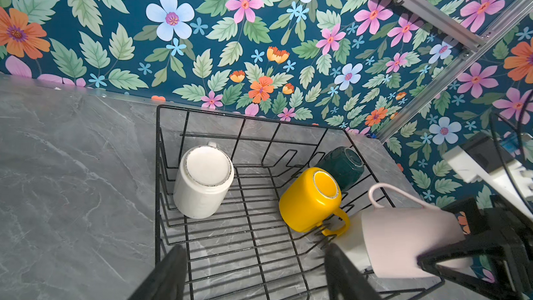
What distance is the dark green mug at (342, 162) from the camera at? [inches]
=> 17.2 inches.
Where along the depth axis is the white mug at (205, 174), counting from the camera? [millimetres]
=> 318 millimetres.
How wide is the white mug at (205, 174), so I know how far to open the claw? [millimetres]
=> 76 millimetres.
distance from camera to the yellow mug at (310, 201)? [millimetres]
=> 367 millimetres.
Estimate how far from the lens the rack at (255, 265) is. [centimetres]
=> 35.3 centimetres.
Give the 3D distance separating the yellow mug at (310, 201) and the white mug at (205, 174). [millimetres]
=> 178 millimetres.
